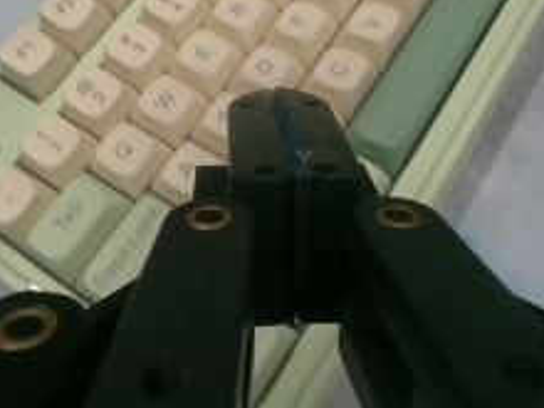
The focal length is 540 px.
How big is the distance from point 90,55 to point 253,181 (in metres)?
0.104

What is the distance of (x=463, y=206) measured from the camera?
0.163 m

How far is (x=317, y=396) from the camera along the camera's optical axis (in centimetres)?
13.1

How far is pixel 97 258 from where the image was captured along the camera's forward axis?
136 millimetres

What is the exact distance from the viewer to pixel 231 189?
8.5 centimetres

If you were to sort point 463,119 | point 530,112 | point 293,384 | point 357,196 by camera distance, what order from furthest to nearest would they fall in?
point 530,112 → point 463,119 → point 293,384 → point 357,196

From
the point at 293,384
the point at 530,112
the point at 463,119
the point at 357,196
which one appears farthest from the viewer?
the point at 530,112

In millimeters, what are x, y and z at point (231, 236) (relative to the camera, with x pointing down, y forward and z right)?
(4, 75, -6)

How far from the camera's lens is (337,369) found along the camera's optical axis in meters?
0.133

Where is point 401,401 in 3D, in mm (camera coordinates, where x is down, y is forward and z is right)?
(26, 73, 17)

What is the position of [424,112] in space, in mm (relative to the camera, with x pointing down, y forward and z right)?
(-25, 147, 41)

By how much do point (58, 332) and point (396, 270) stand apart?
4.1 centimetres

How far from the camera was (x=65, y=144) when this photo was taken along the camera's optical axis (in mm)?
146

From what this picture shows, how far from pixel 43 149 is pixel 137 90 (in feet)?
0.105

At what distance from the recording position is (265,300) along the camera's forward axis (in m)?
0.090

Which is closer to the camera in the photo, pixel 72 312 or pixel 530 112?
pixel 72 312

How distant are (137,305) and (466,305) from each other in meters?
0.038

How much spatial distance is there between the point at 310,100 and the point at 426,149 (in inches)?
2.07

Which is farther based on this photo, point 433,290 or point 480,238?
point 480,238

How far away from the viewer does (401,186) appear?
14.4cm

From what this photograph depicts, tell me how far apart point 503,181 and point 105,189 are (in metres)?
0.116

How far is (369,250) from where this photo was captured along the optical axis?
7.5cm

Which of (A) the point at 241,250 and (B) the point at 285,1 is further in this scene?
(B) the point at 285,1
